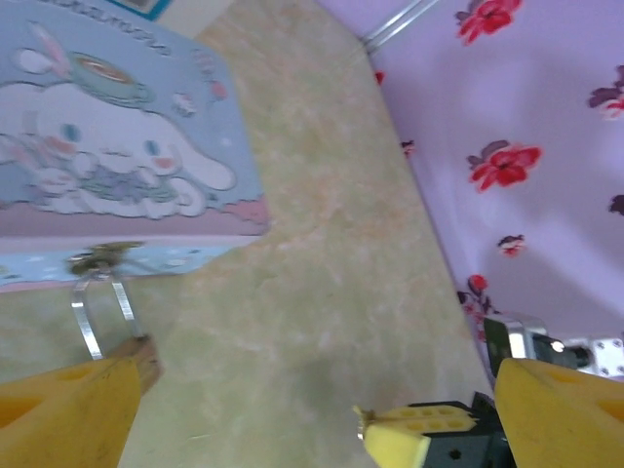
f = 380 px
depth to point [130, 449] - 19.2 cm
distance from point [130, 449] to point [310, 46] - 54.6 cm
depth to point [33, 256] - 14.3 cm
point [234, 308] distance from lens - 27.6 cm
farther item, point [449, 243] vs point [126, 170] - point [449, 243]
